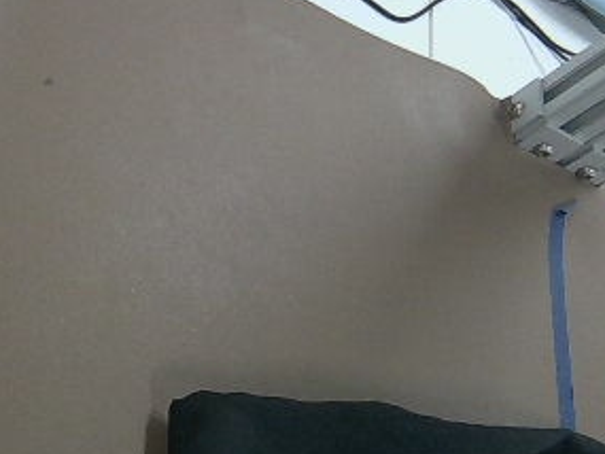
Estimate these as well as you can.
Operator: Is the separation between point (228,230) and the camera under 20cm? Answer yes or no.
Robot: no
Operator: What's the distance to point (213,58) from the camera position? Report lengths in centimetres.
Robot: 44.5
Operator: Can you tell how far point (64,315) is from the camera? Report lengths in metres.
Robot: 0.347
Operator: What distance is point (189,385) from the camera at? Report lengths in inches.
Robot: 14.4
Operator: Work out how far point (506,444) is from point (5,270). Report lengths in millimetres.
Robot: 231
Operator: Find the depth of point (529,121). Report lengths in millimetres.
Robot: 530
